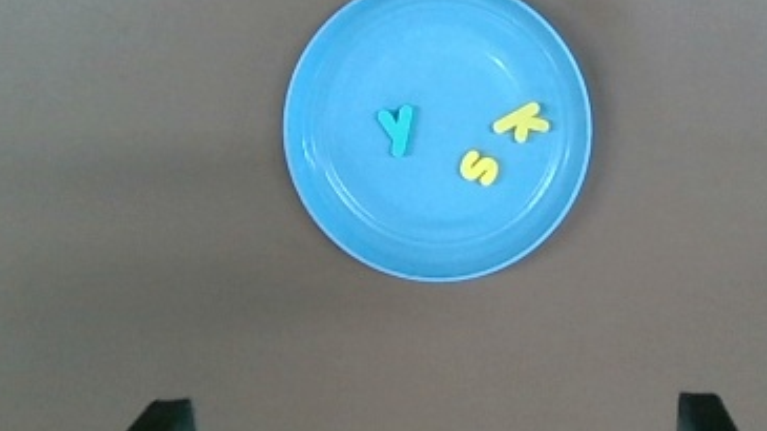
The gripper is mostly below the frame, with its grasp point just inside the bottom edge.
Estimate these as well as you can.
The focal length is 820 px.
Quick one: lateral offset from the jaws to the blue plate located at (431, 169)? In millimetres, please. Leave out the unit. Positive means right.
-30

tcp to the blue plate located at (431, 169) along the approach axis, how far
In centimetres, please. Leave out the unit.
37.7

